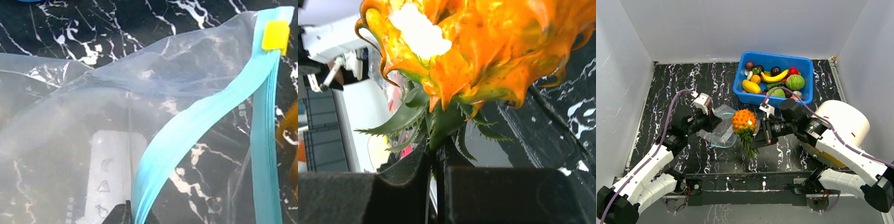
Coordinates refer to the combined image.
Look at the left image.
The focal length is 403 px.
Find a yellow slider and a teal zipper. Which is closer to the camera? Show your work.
Yellow slider: at (276, 34), depth ≈ 16.1 cm
Teal zipper: at (175, 150), depth ≈ 14.0 cm
Compare the depths: 14.0 < 16.1
Answer: teal zipper
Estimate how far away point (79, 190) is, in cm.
31.6
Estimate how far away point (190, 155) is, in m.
0.362
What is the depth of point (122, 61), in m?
0.362
